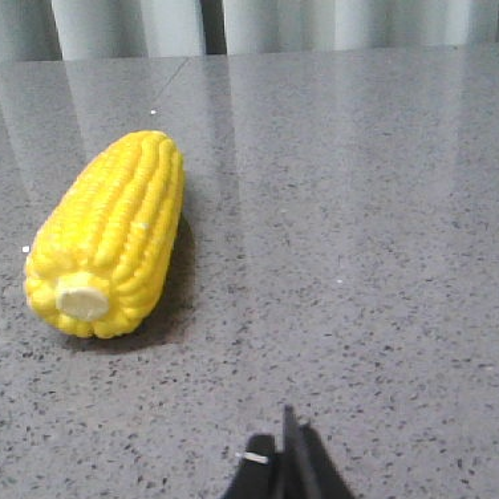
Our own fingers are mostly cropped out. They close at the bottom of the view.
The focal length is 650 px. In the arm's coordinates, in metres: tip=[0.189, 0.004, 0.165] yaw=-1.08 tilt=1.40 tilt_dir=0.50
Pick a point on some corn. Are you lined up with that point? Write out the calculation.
Corn: pixel (108, 234)
Where the gripper would land, going straight down: below the picture
Gap right in the picture ≈ -0.064 m
Gap up in the picture ≈ 0.132 m
Picture right, in the arm's axes = (cos(yaw), sin(yaw)) = (cos(-1.08), sin(-1.08)) = (0.471, -0.882)
Picture up, in the arm's axes = (-sin(yaw), cos(yaw)) = (0.882, 0.471)
Move = gap right * picture right + gap up * picture up = -0.064 * (0.471, -0.882) + 0.132 * (0.882, 0.471) = (0.086, 0.119) m
Target = tip + move = (0.189, 0.004) + (0.086, 0.119) = (0.275, 0.123) m
Distance to move = sqrt(0.086^2 + 0.119^2) = 0.147 m
Lined up (within 0.02 m)? 0.147 >= 0.02, so no
